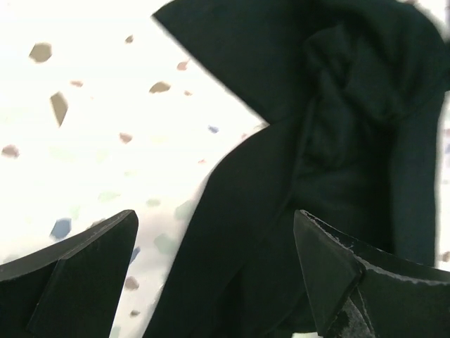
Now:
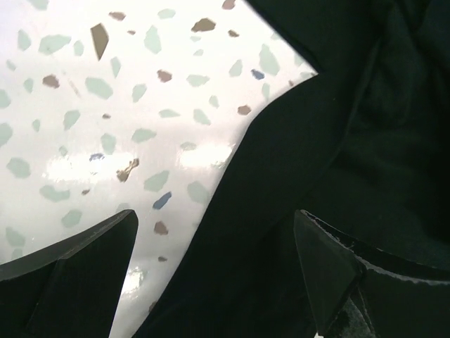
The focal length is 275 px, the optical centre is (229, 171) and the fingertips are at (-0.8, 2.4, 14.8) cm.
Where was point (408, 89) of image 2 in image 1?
[342, 137]
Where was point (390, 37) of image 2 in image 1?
[323, 94]
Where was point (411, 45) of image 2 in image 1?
[341, 100]
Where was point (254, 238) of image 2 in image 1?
[221, 282]
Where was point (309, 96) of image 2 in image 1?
[261, 146]
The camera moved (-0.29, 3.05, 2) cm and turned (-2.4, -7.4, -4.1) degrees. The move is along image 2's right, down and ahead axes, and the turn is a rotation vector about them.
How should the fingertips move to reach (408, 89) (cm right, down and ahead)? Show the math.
In image 1: (342, 137)
Lens distortion: small
Without the rotation = (342, 137) rotated by (2.4, 7.4, 4.1) degrees = (390, 133)
Shift in y = 133 - 89 = 44 px
Pixels from centre = 133 - 171 = -38 px
Depth = (focal length * move down - pixels from centre * move ahead) / shift = (275 * 3.05 - (-38) * 2) / 44 = (838.75 - (-76)) / 44 = 914.75 / 44 = 20.8 cm
Right of the camera ≈ 13.7 cm
Down from the camera ≈ -6.2 cm
Offset = (right, down, depth) - fingertips = (13.7, -6.2, 20.8) - (-0.8, 2.4, 14.8) = (14.5, -8.6, 6.0) cm
Between the fingers? no
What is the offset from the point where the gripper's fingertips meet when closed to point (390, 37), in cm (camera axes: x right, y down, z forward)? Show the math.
In image 1: (323, 94)
Lens distortion: small
Without the rotation = (323, 94) rotated by (2.4, 7.4, 4.1) degrees = (372, 85)
Shift in y = 85 - 37 = 48 px
Pixels from centre = 85 - 171 = -86 px
Depth = (focal length * move down - pixels from centre * move ahead) / shift = (275 * 3.05 - (-86) * 2) / 48 = (838.75 - (-172)) / 48 = 1010.75 / 48 = 21.1 cm
Right of the camera ≈ 12.6 cm
Down from the camera ≈ -10.3 cm
Offset = (right, down, depth) - fingertips = (12.6, -10.3, 21.1) - (-0.8, 2.4, 14.8) = (13.4, -12.7, 6.3) cm
Between the fingers? no
